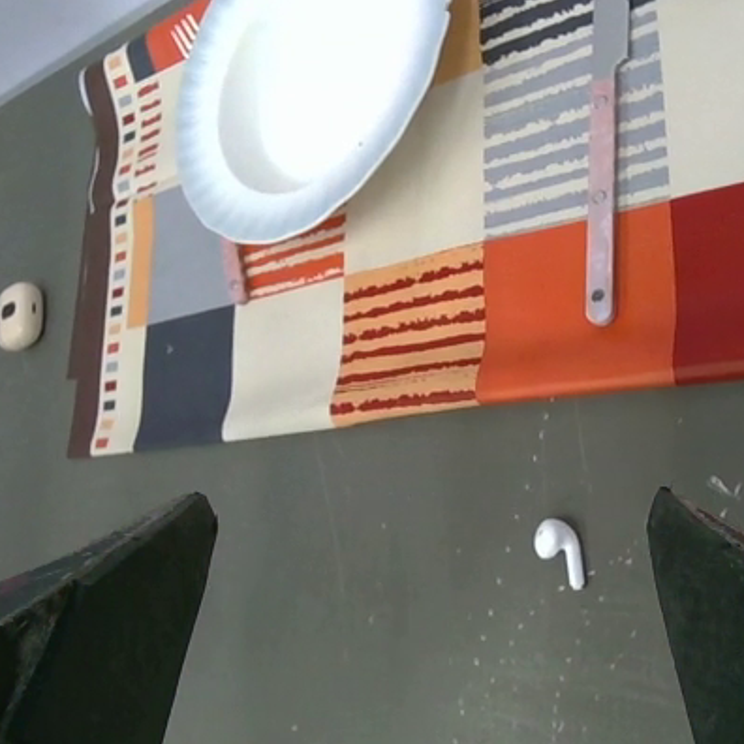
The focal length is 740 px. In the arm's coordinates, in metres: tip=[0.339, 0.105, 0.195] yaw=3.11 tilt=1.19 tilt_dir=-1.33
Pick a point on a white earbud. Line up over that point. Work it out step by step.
White earbud: at (555, 538)
Where the gripper would land: (681, 547)
Gap right in the image ≈ -0.051 m
Gap up in the image ≈ 0.004 m
Image right, in the arm's axes = (cos(yaw), sin(yaw)) = (cos(3.11), sin(3.11)) = (-1.000, 0.032)
Image up, in the arm's axes = (-sin(yaw), cos(yaw)) = (-0.032, -1.000)
Move = gap right · image right + gap up · image up = -0.051 · (-1.000, 0.032) + 0.004 · (-0.032, -1.000) = (0.051, -0.006) m
Target = tip + move = (0.339, 0.105) + (0.051, -0.006) = (0.390, 0.099) m
Length of the move = √(0.051² + (-0.006)²) = 0.051 m
Lined up before moving (within 0.02 m)? 0.051 ≥ 0.02, so no
